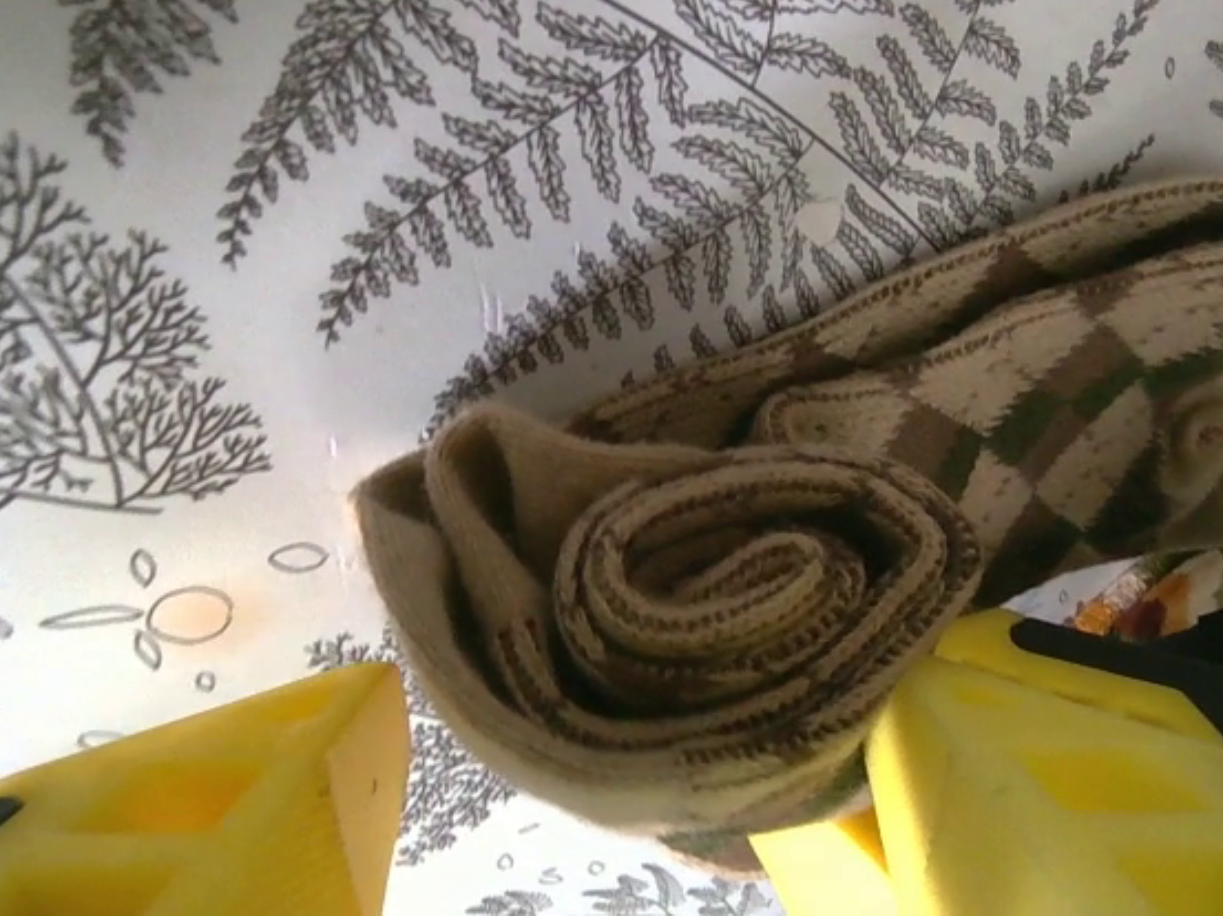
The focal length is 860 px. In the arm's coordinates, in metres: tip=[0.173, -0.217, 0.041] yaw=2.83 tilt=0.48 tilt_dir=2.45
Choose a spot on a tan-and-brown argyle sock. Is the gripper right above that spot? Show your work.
Tan-and-brown argyle sock: at (748, 596)
Going straight down, the gripper lands at: (636, 701)
Offset right in the image ≈ 0.012 m
Offset up in the image ≈ 0.013 m
Image right, in the arm's axes = (cos(yaw), sin(yaw)) = (cos(2.83), sin(2.83)) = (-0.952, 0.307)
Image up, in the arm's axes = (-sin(yaw), cos(yaw)) = (-0.307, -0.952)
Move = offset right × image right + offset up × image up = 0.012 × (-0.952, 0.307) + 0.013 × (-0.307, -0.952) = (-0.015, -0.009) m
New position = tip + move = (0.173, -0.217) + (-0.015, -0.009) = (0.158, -0.226) m
Length of the move = √((-0.015)² + (-0.009)²) = 0.017 m
Lined up (within 0.02 m)? 0.017 < 0.02, so yes
